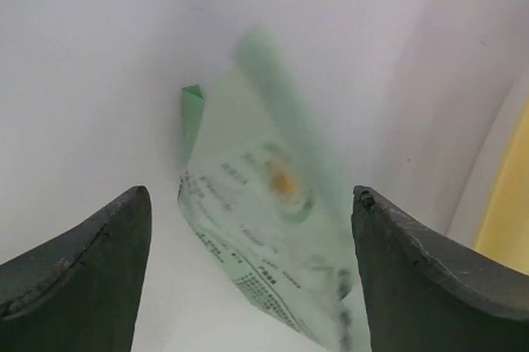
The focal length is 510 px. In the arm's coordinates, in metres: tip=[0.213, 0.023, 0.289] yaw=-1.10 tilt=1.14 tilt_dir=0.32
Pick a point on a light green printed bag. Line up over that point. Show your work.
Light green printed bag: pixel (265, 196)
Where the gripper would land: (147, 239)
Gap right in the picture ≈ 0.071 m
Gap up in the picture ≈ 0.028 m
Picture right, in the arm's axes = (cos(yaw), sin(yaw)) = (cos(-1.10), sin(-1.10)) = (0.454, -0.891)
Picture up, in the arm's axes = (-sin(yaw), cos(yaw)) = (0.891, 0.454)
Move = gap right × picture right + gap up × picture up = 0.071 × (0.454, -0.891) + 0.028 × (0.891, 0.454) = (0.057, -0.051) m
Goal = tip + move = (0.213, 0.023) + (0.057, -0.051) = (0.270, -0.028) m
Length of the move = √(0.057² + (-0.051)²) = 0.076 m
Lined up before the move (within 0.02 m)? 0.076 ≥ 0.02, so no
